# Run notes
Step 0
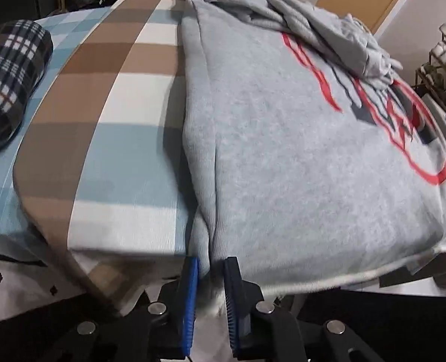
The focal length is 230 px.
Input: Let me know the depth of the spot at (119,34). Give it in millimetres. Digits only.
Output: 187
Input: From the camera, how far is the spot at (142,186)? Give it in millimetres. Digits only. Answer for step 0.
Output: 127
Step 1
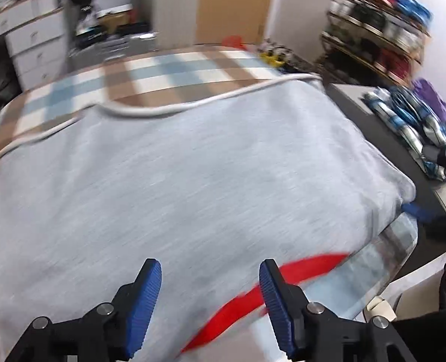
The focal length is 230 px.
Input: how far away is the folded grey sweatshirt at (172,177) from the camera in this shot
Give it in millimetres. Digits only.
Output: 202
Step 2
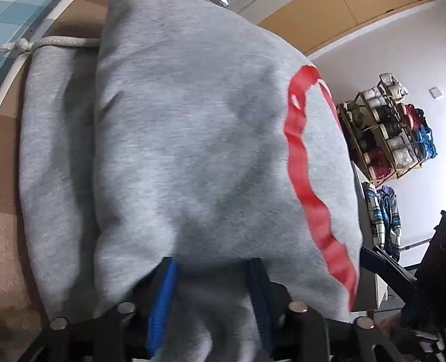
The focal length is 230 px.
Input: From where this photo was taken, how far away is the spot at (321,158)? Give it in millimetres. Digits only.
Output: 130
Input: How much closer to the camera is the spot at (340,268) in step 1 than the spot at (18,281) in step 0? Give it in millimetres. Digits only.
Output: 154
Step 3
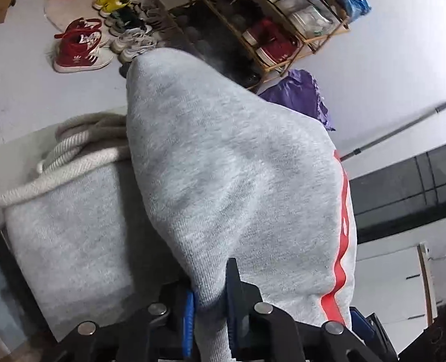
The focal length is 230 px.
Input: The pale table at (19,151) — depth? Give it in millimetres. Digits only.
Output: 123
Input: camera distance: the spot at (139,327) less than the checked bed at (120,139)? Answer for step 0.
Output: yes
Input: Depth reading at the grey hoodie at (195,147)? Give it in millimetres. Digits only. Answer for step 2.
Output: 110
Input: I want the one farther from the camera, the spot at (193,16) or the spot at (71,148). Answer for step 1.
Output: spot at (193,16)
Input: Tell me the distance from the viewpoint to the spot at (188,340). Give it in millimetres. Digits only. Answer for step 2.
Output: 86
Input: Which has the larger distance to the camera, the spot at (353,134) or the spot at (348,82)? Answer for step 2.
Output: spot at (348,82)
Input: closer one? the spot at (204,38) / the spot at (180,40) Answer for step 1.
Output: spot at (180,40)
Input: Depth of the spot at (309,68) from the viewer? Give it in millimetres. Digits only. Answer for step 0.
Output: 220
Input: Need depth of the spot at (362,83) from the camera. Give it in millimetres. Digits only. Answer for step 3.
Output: 933
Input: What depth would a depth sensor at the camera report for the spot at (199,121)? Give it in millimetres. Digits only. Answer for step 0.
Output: 140
